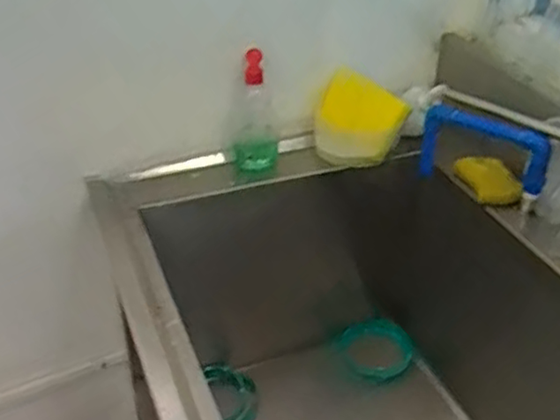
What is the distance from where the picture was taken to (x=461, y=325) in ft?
4.452

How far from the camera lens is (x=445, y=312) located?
4.454ft

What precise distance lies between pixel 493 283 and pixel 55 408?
82.7 cm

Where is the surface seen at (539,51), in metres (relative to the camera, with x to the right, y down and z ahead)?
(0.388, -0.237, 0.987)

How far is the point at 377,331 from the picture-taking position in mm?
1225

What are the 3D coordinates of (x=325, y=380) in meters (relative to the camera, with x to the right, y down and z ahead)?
(0.080, 0.297, 1.154)

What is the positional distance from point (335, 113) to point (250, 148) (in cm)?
14.6

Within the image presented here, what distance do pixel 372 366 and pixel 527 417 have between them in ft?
1.275

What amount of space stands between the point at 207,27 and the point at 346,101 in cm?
29.4

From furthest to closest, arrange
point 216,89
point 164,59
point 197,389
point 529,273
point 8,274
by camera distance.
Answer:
point 529,273, point 8,274, point 216,89, point 164,59, point 197,389

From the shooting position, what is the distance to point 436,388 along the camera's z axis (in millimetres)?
1123

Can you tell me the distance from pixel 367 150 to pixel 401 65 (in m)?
0.347

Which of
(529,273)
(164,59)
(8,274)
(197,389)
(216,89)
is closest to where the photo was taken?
(197,389)

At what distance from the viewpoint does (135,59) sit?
2.269 feet

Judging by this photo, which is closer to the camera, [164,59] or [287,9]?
[164,59]

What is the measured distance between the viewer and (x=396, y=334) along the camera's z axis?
1.214 metres

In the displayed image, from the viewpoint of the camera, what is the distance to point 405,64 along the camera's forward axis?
1340 mm

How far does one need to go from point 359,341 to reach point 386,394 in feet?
0.392

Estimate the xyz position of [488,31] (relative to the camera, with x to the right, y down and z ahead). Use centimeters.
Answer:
(34.3, -29.4, 108.7)

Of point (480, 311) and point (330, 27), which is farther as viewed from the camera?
point (480, 311)

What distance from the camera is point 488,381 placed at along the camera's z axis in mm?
1377

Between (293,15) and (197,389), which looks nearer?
(197,389)

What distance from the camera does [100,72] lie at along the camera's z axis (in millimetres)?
631
